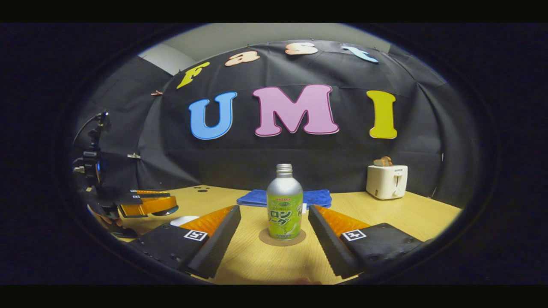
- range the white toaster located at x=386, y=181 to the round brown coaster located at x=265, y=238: 441 mm
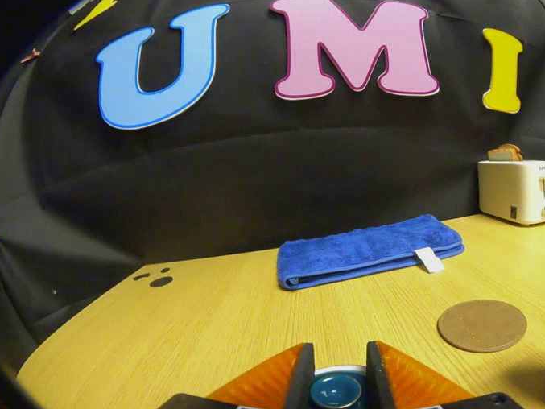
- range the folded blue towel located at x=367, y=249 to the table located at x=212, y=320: 295 mm
